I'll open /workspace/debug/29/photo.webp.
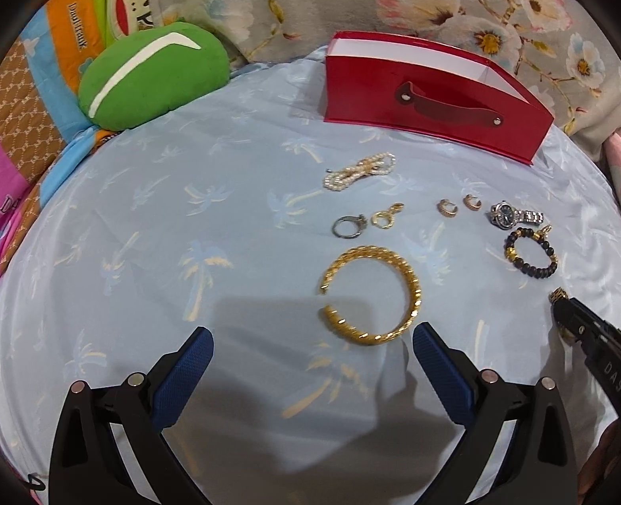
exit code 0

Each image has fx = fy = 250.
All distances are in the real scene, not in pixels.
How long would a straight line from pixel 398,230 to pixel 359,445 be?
Around 13.8 centimeters.
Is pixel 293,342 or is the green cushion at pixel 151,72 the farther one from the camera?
The green cushion at pixel 151,72.
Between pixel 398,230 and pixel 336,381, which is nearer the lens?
Pixel 336,381.
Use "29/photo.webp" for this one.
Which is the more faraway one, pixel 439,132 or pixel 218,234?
Pixel 439,132.
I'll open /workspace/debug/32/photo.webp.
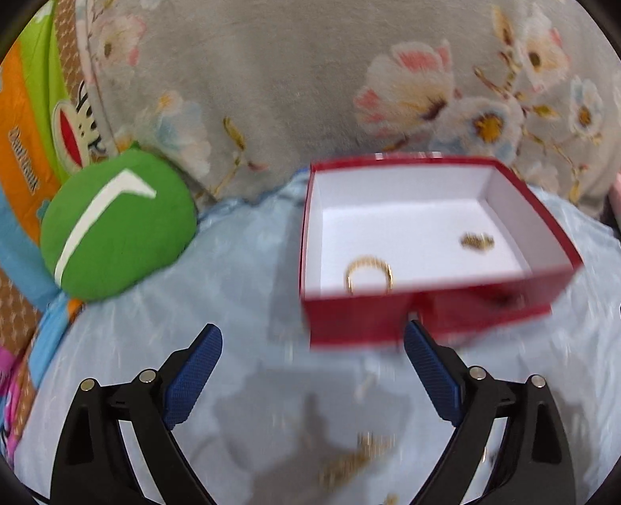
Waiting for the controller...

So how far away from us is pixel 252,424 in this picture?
Around 17.8 centimeters.
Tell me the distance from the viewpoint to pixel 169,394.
Around 6.1 centimeters.
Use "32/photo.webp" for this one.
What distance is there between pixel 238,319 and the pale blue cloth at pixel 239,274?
Around 7.5 centimeters.
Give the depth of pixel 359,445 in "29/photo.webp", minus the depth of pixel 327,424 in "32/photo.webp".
-8.7 centimeters.
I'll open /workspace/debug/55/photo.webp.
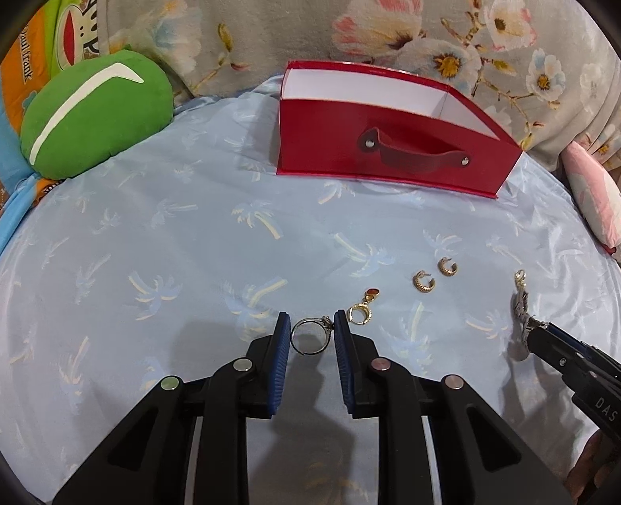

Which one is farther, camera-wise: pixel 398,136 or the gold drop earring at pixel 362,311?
Pixel 398,136.
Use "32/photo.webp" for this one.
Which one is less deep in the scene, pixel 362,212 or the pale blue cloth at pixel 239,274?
The pale blue cloth at pixel 239,274.
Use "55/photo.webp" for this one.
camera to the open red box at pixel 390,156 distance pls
Around 22.5 centimeters.
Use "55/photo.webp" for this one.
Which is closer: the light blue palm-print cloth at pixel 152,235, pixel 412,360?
Pixel 412,360.
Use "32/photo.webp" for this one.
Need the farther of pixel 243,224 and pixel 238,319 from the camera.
Pixel 243,224.
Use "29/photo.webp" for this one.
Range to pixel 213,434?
Around 9.0 centimeters.
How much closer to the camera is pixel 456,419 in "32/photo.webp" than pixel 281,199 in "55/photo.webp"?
17.8 centimeters.
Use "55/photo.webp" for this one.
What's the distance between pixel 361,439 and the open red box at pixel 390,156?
Around 23.9 centimeters.
